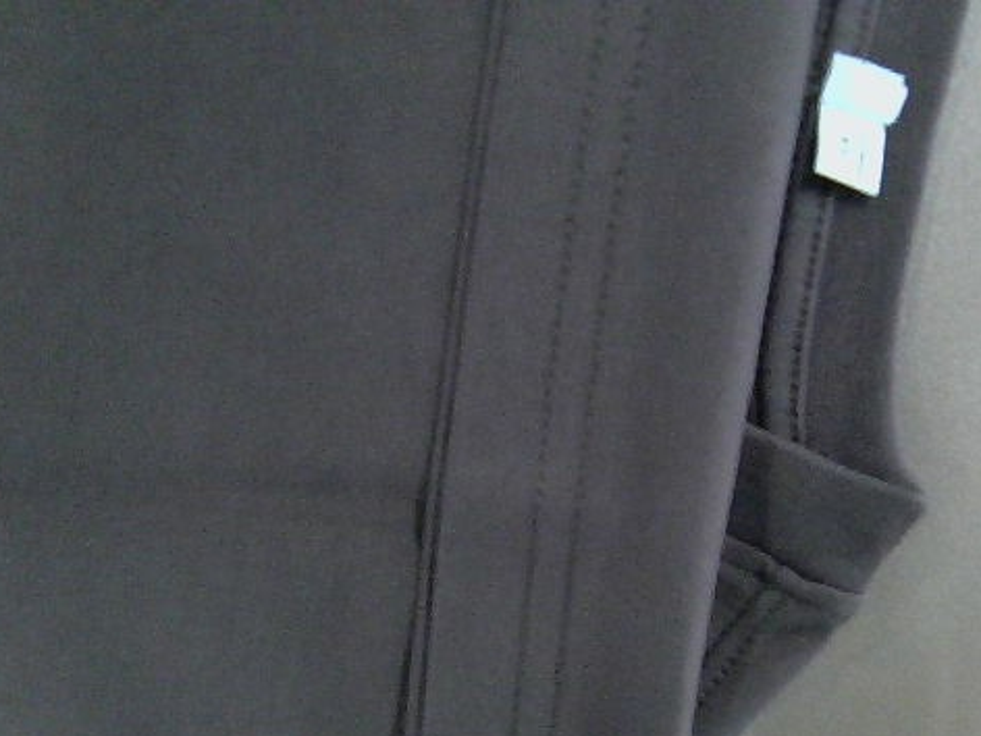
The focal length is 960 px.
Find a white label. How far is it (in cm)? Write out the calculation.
Location: (863, 119)
Edge pixels: (838, 184), (871, 64)
Apparent size = √((871 - 838)² + (184 - 64)²) = 124 px
Physical size ≈ 1.9 cm
Depth = focal length × physical size / apparent size = 960 × 1.9 / 124 = 14.7 cm
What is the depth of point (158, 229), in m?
0.142
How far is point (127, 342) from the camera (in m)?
0.143
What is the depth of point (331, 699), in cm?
15.0
